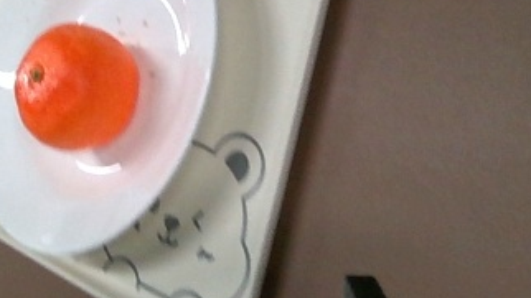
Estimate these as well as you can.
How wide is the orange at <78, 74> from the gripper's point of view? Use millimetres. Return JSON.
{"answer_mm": 71}
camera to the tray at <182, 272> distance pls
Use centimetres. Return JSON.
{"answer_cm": 34.4}
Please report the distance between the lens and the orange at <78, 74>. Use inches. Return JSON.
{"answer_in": 14.2}
